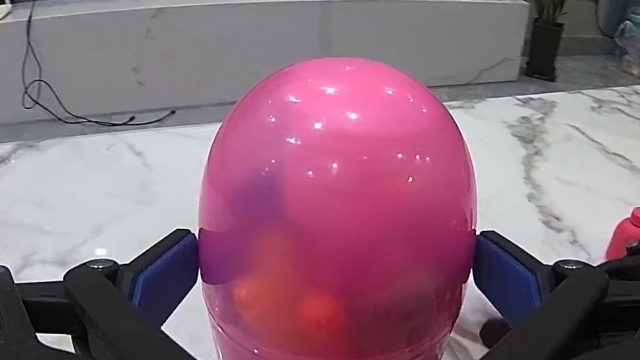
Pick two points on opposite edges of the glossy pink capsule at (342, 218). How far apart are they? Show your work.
Physical size ≈ 7.1 cm
Endpoints: (199, 228), (476, 209)
Size in pixels = √((476 - 199)² + (228 - 209)²) = 278 px
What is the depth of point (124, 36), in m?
1.272
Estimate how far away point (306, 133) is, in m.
0.111
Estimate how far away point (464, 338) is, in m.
0.239
